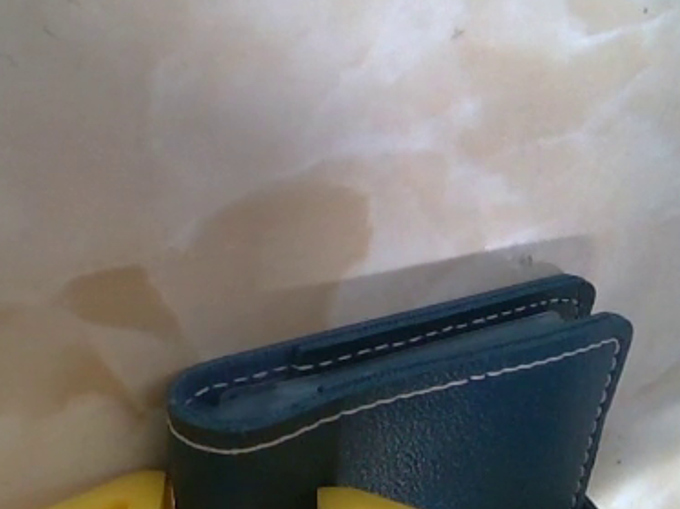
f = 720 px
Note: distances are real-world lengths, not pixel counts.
- spatial distance the spot at pixel (95,126) to the spot at pixel (615,360): 0.088 meters
- depth to the spot at pixel (30,269): 0.069 meters
- the spot at pixel (677,61) depth estimate: 0.121 meters
- lens-to-spot at pixel (615,360) distance: 0.118 meters
- 3D dist the spot at pixel (518,384) to the spot at pixel (677,61): 0.059 meters
- the spot at pixel (423,320) range from camera: 0.103 meters
- distance camera to the spot at pixel (518,384): 0.103 meters
- estimated depth of the spot at pixel (95,126): 0.068 meters
